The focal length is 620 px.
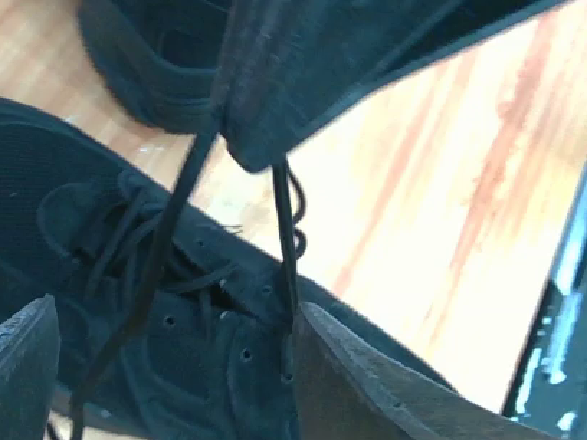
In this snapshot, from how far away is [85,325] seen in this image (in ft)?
0.727

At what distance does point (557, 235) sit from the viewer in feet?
1.464

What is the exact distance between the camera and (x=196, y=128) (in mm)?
307

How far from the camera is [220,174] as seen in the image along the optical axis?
33.7 cm

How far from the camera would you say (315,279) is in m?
0.350

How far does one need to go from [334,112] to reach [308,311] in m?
0.045

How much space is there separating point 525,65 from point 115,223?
0.349m

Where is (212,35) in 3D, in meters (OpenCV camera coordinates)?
(-0.035, -0.078, 0.265)

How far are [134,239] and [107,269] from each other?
0.015 meters

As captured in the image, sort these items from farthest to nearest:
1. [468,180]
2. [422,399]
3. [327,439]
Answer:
[468,180] > [327,439] > [422,399]

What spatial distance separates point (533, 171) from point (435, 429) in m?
0.396

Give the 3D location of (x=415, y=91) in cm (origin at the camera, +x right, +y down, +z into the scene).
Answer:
(7.4, -8.1, 41.7)

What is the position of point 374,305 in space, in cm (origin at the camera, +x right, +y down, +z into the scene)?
(4.4, 4.9, 36.4)

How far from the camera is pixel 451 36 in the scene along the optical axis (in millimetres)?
122

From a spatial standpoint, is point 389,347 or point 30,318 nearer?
point 30,318

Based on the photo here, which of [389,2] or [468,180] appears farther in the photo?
[468,180]

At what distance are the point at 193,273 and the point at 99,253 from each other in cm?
3.5

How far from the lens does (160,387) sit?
225 mm

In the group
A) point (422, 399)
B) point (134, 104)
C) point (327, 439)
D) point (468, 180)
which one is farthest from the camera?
point (468, 180)

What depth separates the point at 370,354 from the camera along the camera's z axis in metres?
0.114

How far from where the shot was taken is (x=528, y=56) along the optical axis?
18.73 inches

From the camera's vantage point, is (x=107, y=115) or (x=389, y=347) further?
(x=107, y=115)

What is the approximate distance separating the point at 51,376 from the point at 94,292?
8.6 centimetres
